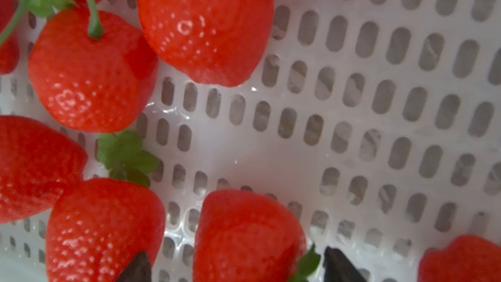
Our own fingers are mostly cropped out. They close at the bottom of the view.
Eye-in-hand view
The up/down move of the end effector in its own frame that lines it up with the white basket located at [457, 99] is 4.6cm up.
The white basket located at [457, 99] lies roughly 8.5cm from the fingertips.
